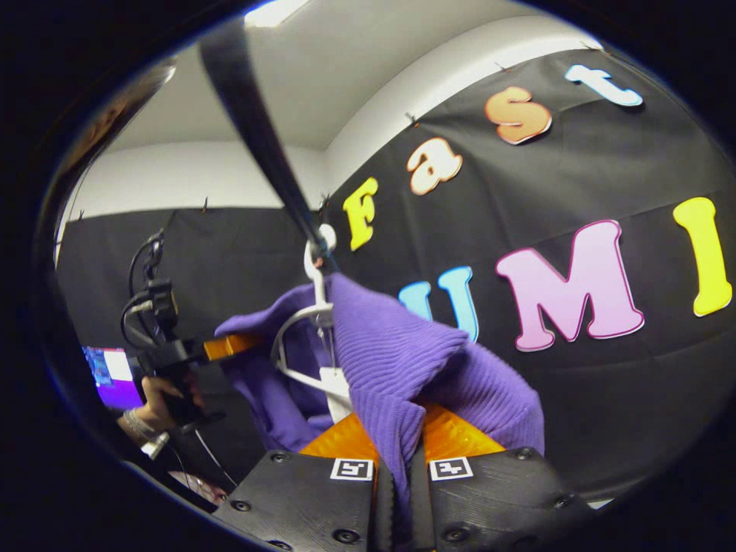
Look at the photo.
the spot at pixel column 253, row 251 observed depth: 1.370 m
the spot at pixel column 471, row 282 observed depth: 0.661 m
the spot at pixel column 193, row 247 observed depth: 1.344 m
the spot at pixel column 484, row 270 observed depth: 0.627 m
